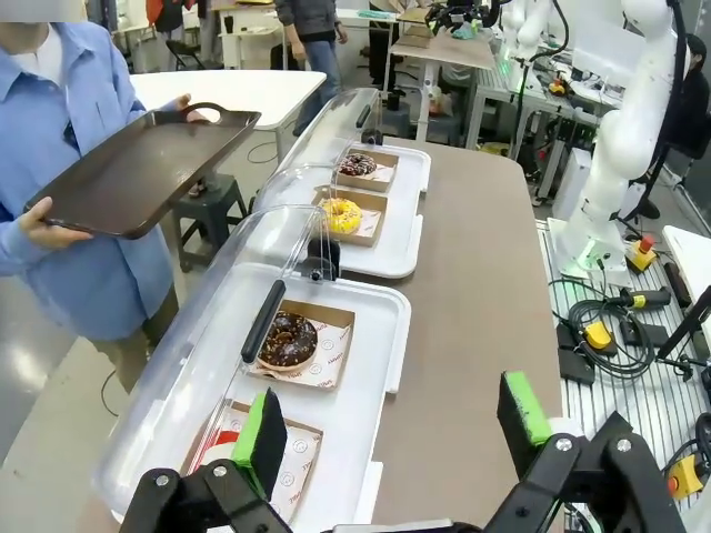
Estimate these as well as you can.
Question: For this image, is the camera closer to the surface at (402,147) or not, when compared with the surface at (123,280)? Return a boolean.
Answer: false

Question: Tell me the distance from the viewpoint to the surface at (470,509). Reply in plain English.
Answer: Along the camera's viewing axis, the surface at (470,509) is 438 mm out.

Question: How far is the surface at (618,391) to the surface at (279,291)? Reply in plain English.
Answer: The 3D distance between the surface at (618,391) and the surface at (279,291) comes to 851 mm.

